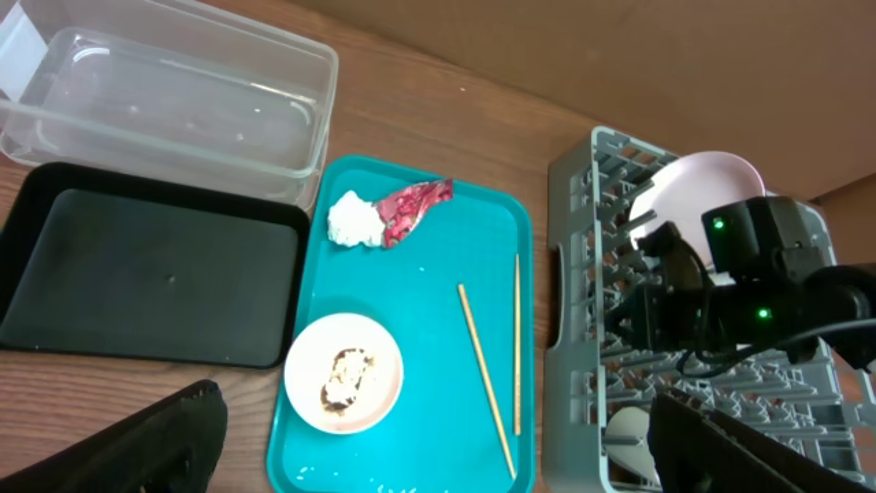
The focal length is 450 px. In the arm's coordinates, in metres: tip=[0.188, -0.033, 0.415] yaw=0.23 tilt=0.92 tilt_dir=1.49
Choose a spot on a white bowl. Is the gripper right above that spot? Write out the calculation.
White bowl: pixel (342, 330)
Where the gripper would land: (284, 427)
Error right in the image ≈ 0.046 m
Error up in the image ≈ 0.098 m
Image right, in the arm's axes = (cos(yaw), sin(yaw)) = (cos(0.23), sin(0.23)) = (0.974, 0.228)
Image up, in the arm's axes = (-sin(yaw), cos(yaw)) = (-0.228, 0.974)
Move = error right * image right + error up * image up = 0.046 * (0.974, 0.228) + 0.098 * (-0.228, 0.974) = (0.022, 0.106) m
Target = tip + move = (0.188, -0.033) + (0.022, 0.106) = (0.210, 0.073) m
Length of the move = sqrt(0.022^2 + 0.106^2) = 0.108 m
Lined up (within 0.02 m)? 0.108 >= 0.02, so no
